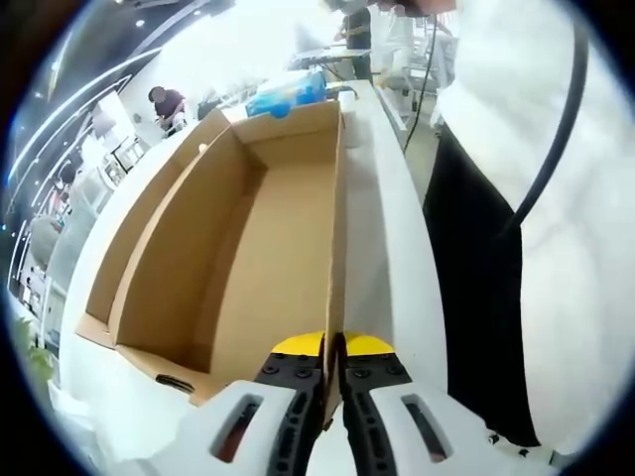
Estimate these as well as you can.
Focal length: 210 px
Is it more than 1.6 inches from the camera to pixel (326, 355)? True or false?
True.
How far away from the viewer does pixel (349, 244) sit?
That's 8.1 inches.
Depth comparison between pixel (200, 322) and pixel (163, 214): which is farther?
The more distant is pixel (200, 322).
So how far is pixel (163, 214) from pixel (349, 244)?
7.2 inches or so.
Say which is nearer to the lens: pixel (275, 174) or pixel (376, 371).
Should be pixel (376, 371).
Not the pixel distance, the real one: how far is pixel (376, 371) from pixel (322, 128)?
They're about 10.4 inches apart.
